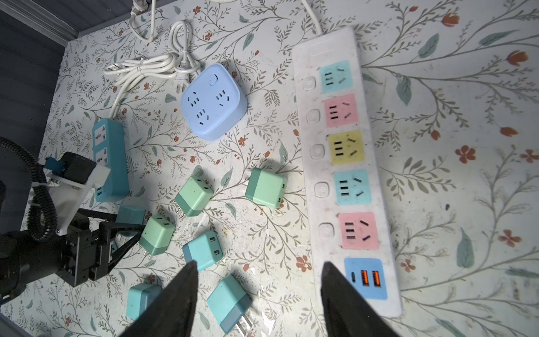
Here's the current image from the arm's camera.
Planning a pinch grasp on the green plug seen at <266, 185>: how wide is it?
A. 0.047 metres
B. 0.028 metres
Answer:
A
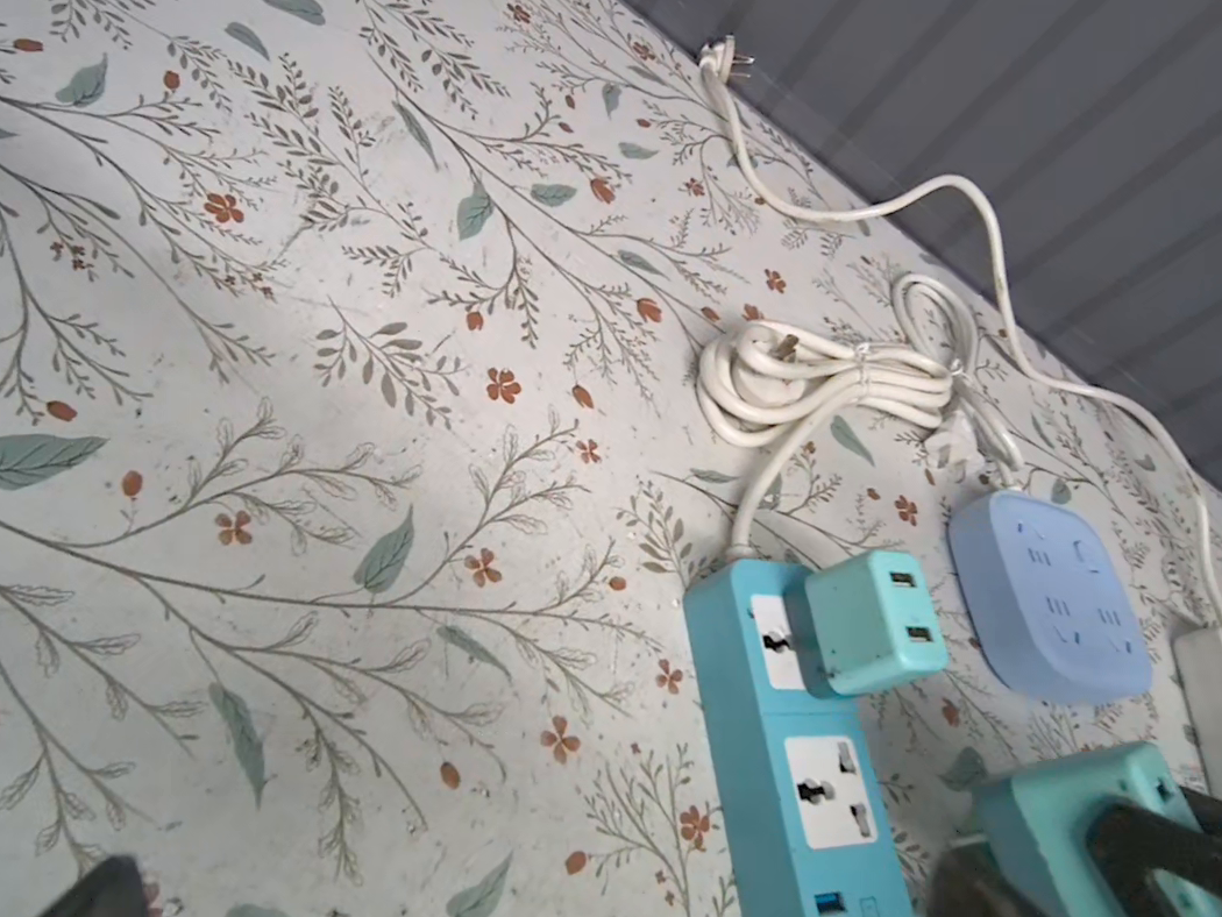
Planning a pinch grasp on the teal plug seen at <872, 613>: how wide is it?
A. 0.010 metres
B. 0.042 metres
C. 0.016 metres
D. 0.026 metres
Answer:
B
